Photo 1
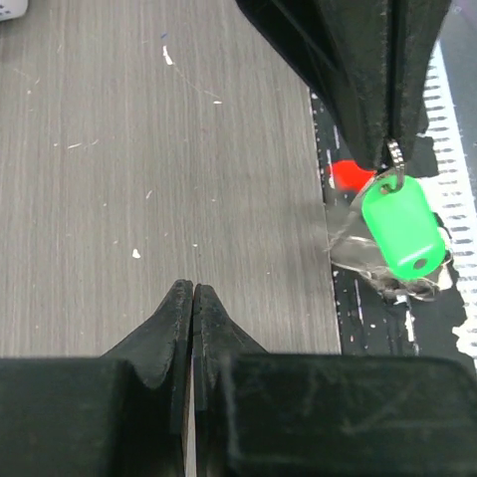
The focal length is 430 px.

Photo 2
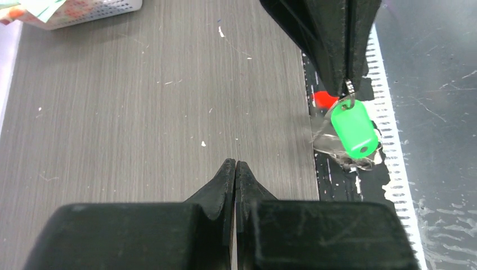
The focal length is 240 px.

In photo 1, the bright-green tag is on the right.
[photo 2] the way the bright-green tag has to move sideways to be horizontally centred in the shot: left.
